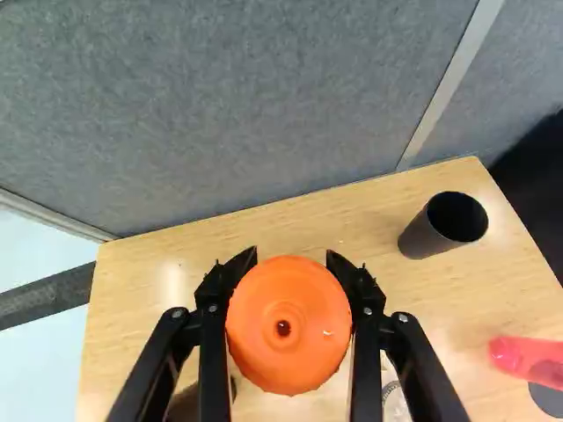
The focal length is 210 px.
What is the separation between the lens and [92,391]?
0.452 m

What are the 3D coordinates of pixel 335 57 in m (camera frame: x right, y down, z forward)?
(0.067, -0.233, 0.299)

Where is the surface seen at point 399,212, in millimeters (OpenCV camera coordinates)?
(275, -19, 521)

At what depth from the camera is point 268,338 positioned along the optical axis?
0.358 ft

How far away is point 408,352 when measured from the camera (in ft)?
0.343

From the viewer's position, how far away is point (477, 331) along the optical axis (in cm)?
40.5

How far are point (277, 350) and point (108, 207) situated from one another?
0.587m

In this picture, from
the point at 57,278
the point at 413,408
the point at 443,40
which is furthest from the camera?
the point at 57,278

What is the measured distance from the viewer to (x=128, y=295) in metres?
0.529

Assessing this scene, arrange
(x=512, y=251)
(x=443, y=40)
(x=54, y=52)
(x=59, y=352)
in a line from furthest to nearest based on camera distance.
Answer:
(x=59, y=352) > (x=512, y=251) > (x=443, y=40) > (x=54, y=52)

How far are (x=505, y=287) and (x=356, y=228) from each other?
12.67 inches

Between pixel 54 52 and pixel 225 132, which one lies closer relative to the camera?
pixel 54 52

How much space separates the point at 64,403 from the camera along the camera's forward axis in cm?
109.8

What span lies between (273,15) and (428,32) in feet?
0.734

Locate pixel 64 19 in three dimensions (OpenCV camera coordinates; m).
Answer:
(-0.234, -0.209, 0.203)

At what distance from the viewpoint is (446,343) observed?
405 millimetres

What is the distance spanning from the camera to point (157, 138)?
36.0 cm

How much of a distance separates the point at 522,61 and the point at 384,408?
61.9 cm

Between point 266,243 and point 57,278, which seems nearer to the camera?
point 266,243

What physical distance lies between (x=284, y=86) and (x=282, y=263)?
11.95 inches

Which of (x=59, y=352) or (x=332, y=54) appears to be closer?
(x=332, y=54)

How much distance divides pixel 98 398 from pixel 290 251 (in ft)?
1.747

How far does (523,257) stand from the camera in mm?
444
